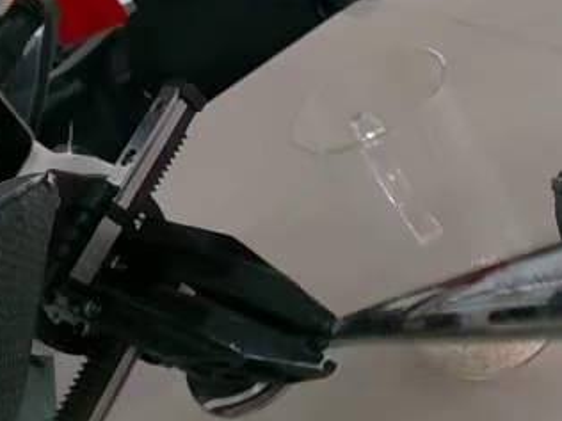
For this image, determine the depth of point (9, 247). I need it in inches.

3.2 in

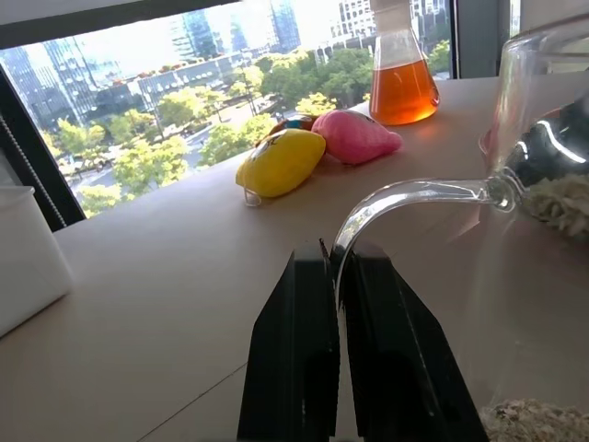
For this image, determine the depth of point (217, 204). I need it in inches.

17.8 in

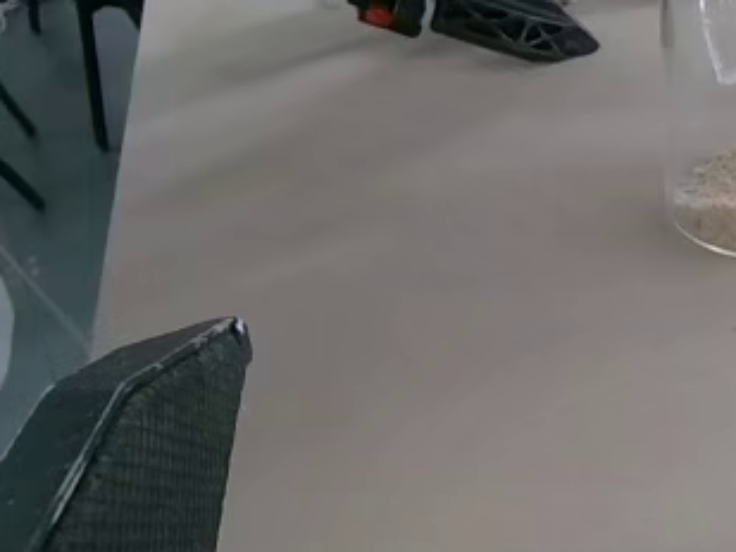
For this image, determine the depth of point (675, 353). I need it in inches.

9.3 in

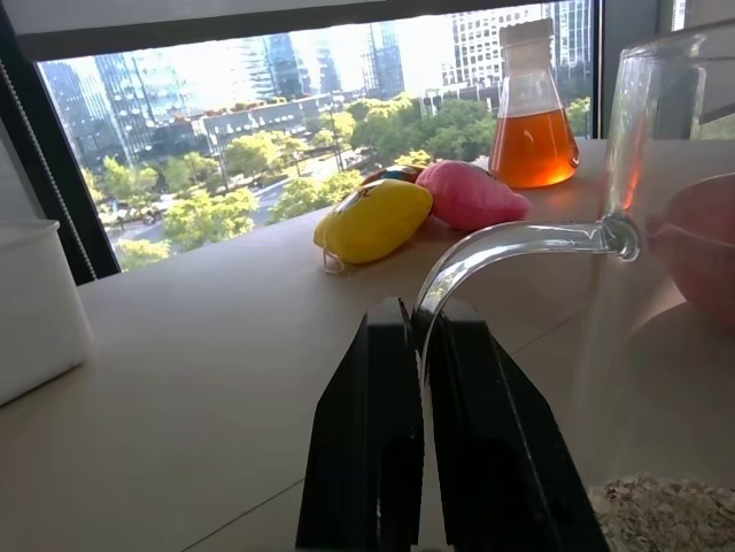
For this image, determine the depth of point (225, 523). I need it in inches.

7.2 in

